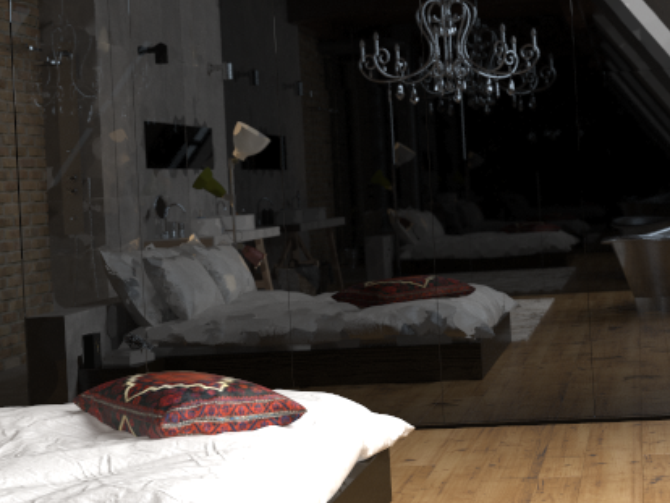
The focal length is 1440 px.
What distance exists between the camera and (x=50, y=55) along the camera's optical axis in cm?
662

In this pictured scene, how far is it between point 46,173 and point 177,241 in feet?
2.23

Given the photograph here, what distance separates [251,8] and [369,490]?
265 cm

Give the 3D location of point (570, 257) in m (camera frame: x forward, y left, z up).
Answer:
(6.18, -1.02, -0.03)

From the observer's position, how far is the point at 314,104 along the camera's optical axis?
6376mm

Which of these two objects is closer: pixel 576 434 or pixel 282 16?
pixel 576 434

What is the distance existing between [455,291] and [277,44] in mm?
1353

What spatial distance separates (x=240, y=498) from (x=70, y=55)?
357 centimetres

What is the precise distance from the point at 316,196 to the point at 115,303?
1.03m

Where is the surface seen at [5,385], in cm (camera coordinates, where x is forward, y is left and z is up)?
(674, 147, -60)

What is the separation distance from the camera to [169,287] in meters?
6.56

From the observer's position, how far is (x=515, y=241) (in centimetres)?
622

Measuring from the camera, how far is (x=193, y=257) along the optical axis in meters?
6.53

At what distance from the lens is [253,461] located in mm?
3744

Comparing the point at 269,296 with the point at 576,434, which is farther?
the point at 269,296

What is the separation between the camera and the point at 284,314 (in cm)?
646

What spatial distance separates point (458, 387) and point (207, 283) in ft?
3.97

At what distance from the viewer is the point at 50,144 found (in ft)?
21.8

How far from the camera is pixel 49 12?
6609 mm

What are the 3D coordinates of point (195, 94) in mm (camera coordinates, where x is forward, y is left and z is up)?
(6487, 622, 704)
